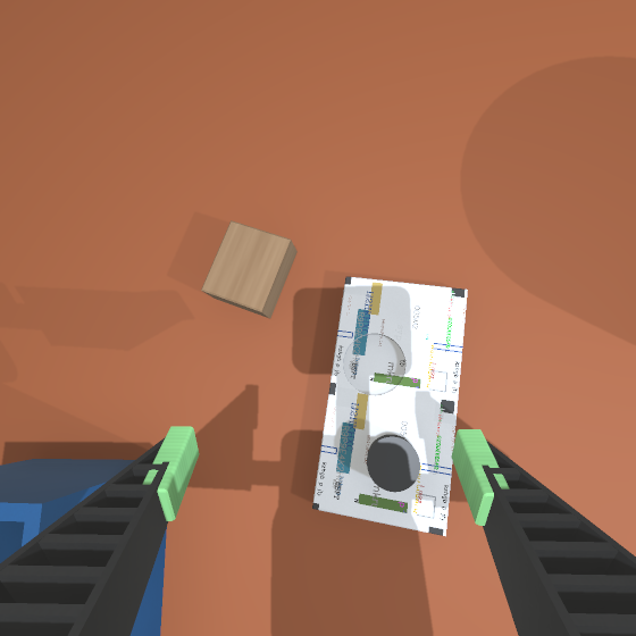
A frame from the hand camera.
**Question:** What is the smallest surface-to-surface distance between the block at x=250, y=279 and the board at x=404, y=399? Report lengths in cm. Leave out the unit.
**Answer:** 3.3

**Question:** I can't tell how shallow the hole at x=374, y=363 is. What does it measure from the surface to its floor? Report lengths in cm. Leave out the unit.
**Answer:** 0.3

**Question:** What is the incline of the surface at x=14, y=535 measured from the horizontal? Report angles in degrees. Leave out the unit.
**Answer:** 90

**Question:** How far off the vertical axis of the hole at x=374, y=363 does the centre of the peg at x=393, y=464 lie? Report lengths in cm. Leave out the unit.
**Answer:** 4.7

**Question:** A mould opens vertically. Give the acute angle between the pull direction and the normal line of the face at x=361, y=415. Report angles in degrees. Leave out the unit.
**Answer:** 0

